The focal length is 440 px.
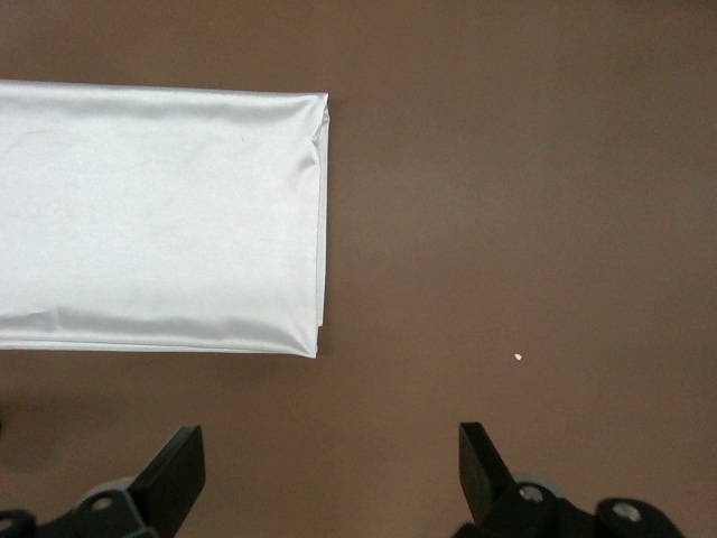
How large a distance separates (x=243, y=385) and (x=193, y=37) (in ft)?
1.53

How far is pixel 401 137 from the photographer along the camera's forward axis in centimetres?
57.7

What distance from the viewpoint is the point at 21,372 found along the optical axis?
589 mm

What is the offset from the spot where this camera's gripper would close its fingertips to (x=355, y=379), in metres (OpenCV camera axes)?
(0.003, 0.090, 0.436)

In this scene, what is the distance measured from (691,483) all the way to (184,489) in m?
0.76

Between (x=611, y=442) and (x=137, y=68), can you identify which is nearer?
(x=137, y=68)

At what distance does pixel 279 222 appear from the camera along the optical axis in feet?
1.89

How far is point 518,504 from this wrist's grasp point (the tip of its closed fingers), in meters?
0.08

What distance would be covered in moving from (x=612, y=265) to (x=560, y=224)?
92 millimetres

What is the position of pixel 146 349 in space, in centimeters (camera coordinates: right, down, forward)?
(-29.1, 10.6, 58.4)

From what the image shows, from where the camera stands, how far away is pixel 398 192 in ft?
1.91

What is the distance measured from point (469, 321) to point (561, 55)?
0.38 metres

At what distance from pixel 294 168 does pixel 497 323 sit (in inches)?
13.65

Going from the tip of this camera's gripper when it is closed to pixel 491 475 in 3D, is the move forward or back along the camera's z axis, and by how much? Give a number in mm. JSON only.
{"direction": "back", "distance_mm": 49}

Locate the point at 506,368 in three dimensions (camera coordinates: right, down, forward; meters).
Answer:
(0.203, 0.136, 0.602)

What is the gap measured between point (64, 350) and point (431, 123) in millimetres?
585

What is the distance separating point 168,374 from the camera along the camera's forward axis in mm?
594

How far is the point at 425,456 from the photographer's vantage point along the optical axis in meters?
0.61

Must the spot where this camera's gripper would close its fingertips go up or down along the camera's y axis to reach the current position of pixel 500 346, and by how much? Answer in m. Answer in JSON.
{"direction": "down", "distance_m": 0.046}

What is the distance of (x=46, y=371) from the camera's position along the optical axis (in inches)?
23.22

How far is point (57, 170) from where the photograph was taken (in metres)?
0.57

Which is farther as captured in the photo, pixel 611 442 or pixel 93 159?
pixel 611 442

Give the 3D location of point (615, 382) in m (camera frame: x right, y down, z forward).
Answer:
(0.358, 0.158, 0.606)

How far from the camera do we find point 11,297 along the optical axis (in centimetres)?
57.3

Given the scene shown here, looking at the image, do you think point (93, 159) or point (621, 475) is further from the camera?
point (621, 475)
